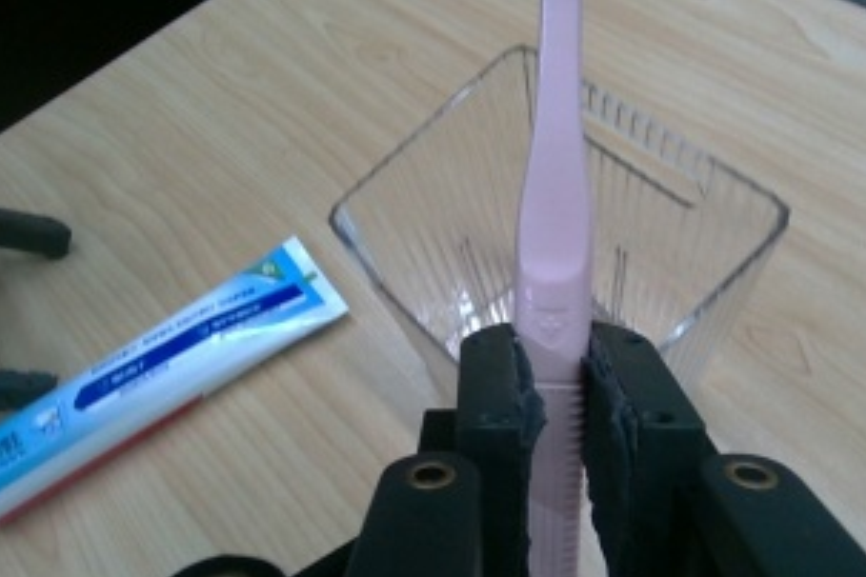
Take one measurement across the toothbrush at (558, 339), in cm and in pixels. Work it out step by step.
Actual size ≈ 1.0 cm
Endpoints: (520, 339), (586, 340)
Size in the image = √((586 - 520)² + (340 - 339)²) = 66 px
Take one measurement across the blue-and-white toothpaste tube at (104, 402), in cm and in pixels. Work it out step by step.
Actual size ≈ 3.5 cm
Endpoints: (86, 372), (125, 438)
Size in the image = √((125 - 86)² + (438 - 372)²) = 77 px
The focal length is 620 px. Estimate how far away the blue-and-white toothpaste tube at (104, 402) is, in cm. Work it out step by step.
Depth = focal length × actual size / size in the image = 620 × 3.5 / 77 = 28.2 cm
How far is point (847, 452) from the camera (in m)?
0.24
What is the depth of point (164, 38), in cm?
44.2
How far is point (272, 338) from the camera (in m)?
0.29
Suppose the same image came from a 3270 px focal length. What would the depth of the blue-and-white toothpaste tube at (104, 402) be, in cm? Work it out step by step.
Depth = focal length × actual size / size in the image = 3270 × 3.5 / 77 = 148.6 cm
